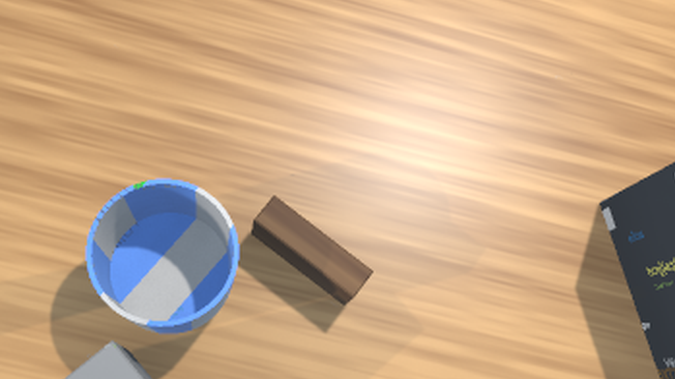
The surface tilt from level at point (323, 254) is 0 degrees.
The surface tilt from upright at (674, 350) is 0 degrees.
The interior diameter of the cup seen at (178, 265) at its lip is 0.053 m.
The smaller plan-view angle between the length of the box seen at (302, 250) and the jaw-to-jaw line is 36 degrees.
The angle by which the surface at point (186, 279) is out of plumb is 90 degrees.
